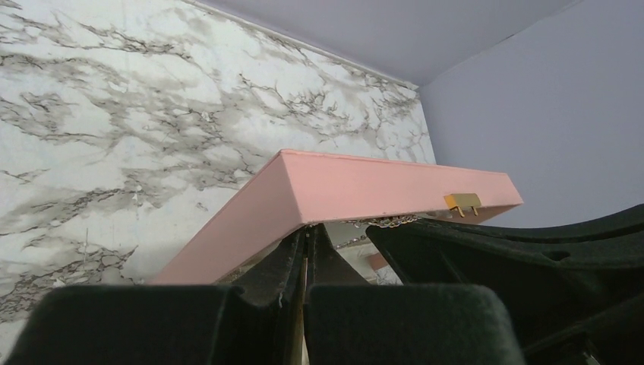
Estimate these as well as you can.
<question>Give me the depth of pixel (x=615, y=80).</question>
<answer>Around 20.8 in</answer>
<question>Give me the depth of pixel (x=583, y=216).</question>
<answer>Around 22.0 in</answer>
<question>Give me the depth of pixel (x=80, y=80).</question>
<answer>Around 11.4 in</answer>
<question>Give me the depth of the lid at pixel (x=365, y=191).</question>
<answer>Around 5.5 in</answer>
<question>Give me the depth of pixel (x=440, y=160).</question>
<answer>Around 29.5 in</answer>
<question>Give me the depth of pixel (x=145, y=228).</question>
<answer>Around 11.6 in</answer>
